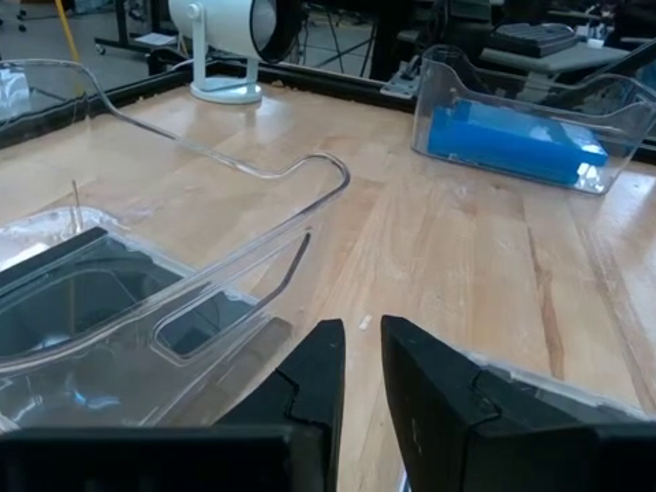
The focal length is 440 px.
How much distance separates the camera from pixel x=243, y=376? Measure in centimeters. Just the number.
23.8
i need the depth for pixel x=88, y=141
Measure in centimeters. Just the number.
46.8
Camera-to-pixel x=483, y=279 range? Measure in centimeters. Just the number.
34.8
whether pixel x=384, y=47 is farther from the viewer than pixel x=435, y=127
yep
I'd like to know which is nearer the camera: pixel x=349, y=144 or pixel x=223, y=59.
pixel x=349, y=144
how far away is pixel x=223, y=59 from pixel x=349, y=144
Measure in centimeters. Just the number.
30.1
